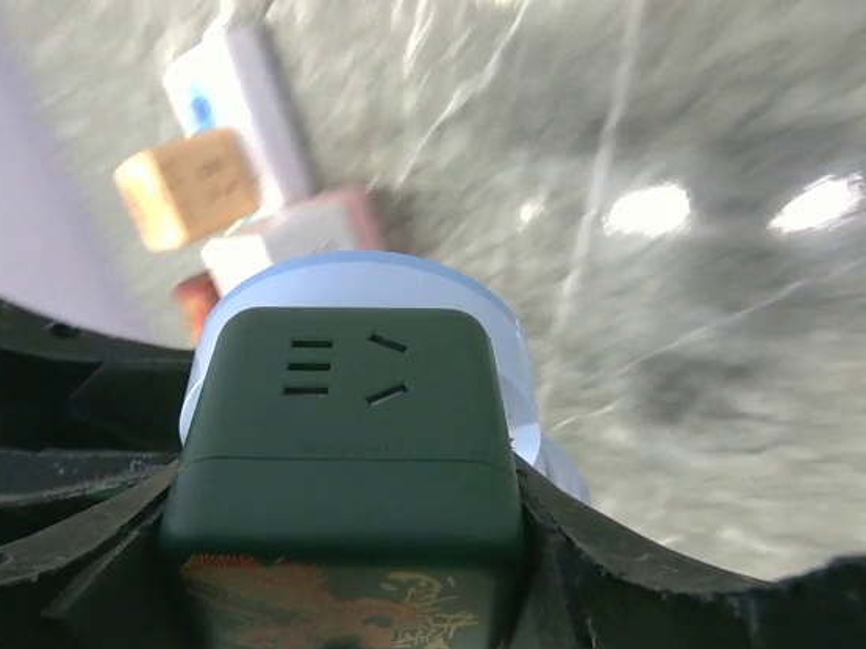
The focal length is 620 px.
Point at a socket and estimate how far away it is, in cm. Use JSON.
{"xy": [343, 524], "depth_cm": 8.7}
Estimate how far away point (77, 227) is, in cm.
79.1
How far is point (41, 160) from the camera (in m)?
0.752
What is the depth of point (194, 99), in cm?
38.5
